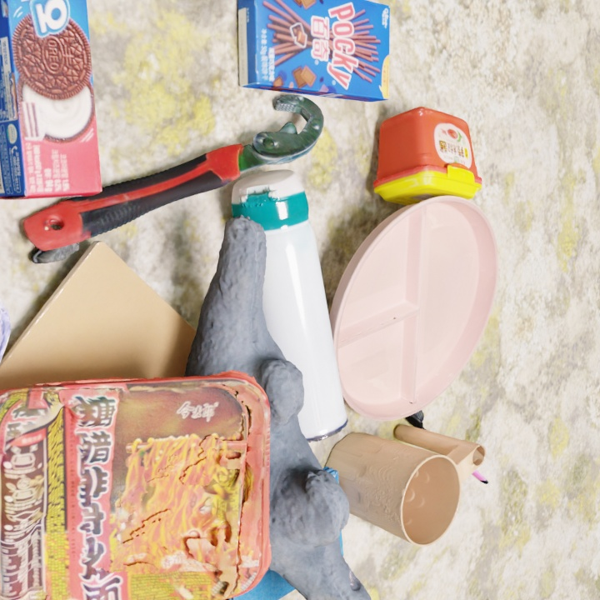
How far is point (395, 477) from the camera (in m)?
0.69
